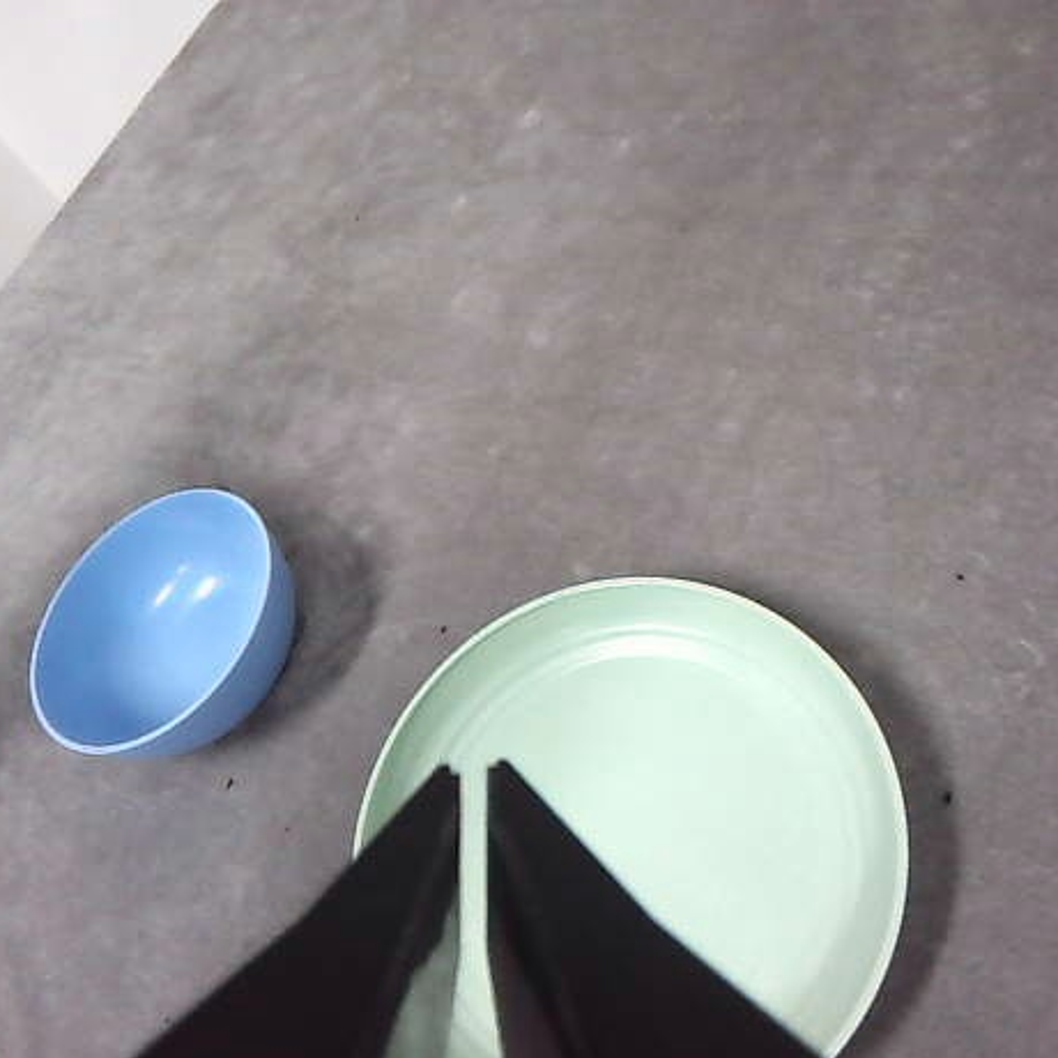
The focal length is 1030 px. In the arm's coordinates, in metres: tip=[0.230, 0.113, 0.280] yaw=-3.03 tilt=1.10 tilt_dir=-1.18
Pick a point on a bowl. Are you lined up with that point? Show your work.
Bowl: at (157, 624)
Where the gripper would land, going straight down: below the picture
Offset right in the picture ~ -0.298 m
Offset up in the picture ~ 0.242 m
Picture right, in the arm's axes = (cos(yaw), sin(yaw)) = (cos(-3.03), sin(-3.03)) = (-0.994, -0.111)
Picture up, in the arm's axes = (-sin(yaw), cos(yaw)) = (0.111, -0.994)
Move = offset right * picture right + offset up * picture up = -0.298 * (-0.994, -0.111) + 0.242 * (0.111, -0.994) = (0.323, -0.207) m
New position = tip + move = (0.230, 0.113) + (0.323, -0.207) = (0.553, -0.094) m
Distance to move = sqrt(0.323**2 + (-0.207)**2) = 0.384 m
Lined up (within 0.02 m)? 0.384 >= 0.02, so no
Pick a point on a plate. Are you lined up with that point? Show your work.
Plate: at (681, 806)
Where the gripper would land, going straight down: below the picture
Offset right in the picture ~ -0.044 m
Offset up in the picture ~ 0.106 m
Picture right, in the arm's axes = (cos(yaw), sin(yaw)) = (cos(-3.03), sin(-3.03)) = (-0.994, -0.111)
Picture up, in the arm's axes = (-sin(yaw), cos(yaw)) = (0.111, -0.994)
Move = offset right * picture right + offset up * picture up = -0.044 * (-0.994, -0.111) + 0.106 * (0.111, -0.994) = (0.056, -0.100) m
New position = tip + move = (0.230, 0.113) + (0.056, -0.100) = (0.286, 0.013) m
Distance to move = sqrt(0.056**2 + (-0.100)**2) = 0.115 m
Lined up (within 0.02 m)? 0.115 >= 0.02, so no
